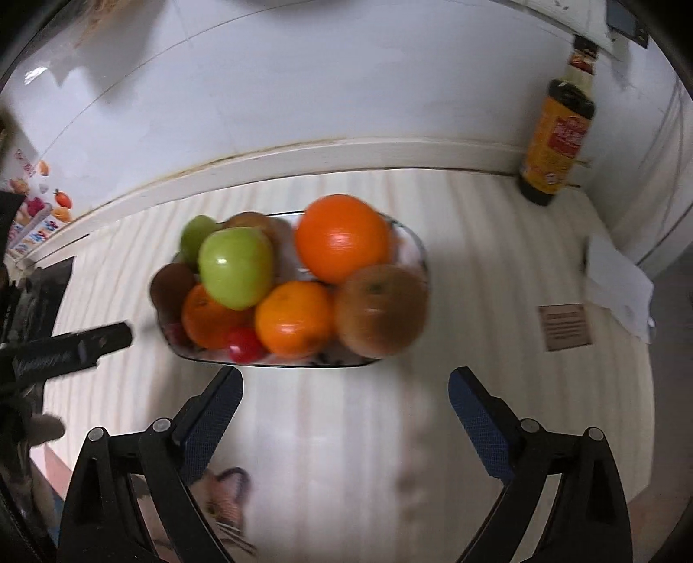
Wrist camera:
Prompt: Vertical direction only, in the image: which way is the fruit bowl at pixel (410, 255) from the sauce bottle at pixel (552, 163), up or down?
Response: Down

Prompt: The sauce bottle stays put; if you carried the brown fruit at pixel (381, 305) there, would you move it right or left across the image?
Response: Right

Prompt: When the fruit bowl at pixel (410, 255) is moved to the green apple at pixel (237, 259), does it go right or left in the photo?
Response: Left

